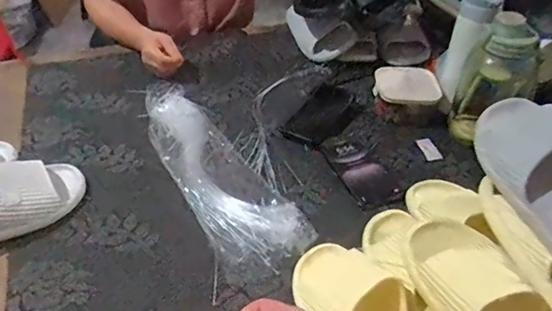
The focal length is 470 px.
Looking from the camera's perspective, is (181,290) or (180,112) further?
(180,112)

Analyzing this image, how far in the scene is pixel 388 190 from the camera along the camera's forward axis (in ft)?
2.334

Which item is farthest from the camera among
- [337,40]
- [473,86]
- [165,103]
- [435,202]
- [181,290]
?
[337,40]

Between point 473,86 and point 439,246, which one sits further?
point 473,86

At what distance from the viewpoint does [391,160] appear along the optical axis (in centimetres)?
76.4

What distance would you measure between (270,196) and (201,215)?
4.15 inches

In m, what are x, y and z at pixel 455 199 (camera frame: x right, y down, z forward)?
(0.255, 0.063, 0.665)

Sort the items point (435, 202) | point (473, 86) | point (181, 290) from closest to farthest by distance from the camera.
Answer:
point (181, 290)
point (435, 202)
point (473, 86)

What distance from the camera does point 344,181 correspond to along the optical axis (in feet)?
2.407

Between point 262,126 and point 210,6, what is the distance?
442 millimetres

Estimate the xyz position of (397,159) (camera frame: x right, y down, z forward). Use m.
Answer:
(0.199, 0.007, 0.766)

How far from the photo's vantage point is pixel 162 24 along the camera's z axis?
112.7 centimetres

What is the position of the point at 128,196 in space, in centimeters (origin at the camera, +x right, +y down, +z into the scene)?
(-22.2, 6.1, 70.3)

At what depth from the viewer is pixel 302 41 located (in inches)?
40.36

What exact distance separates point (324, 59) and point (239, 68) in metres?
0.183

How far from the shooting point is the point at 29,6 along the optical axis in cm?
249.3

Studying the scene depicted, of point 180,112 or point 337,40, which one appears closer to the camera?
point 180,112

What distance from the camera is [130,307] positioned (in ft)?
1.864

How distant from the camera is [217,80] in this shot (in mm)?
973

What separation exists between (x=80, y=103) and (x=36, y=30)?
6.538ft

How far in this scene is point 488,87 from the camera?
73.9cm

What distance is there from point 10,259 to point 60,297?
0.099 meters

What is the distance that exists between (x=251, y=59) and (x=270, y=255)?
50.0 cm
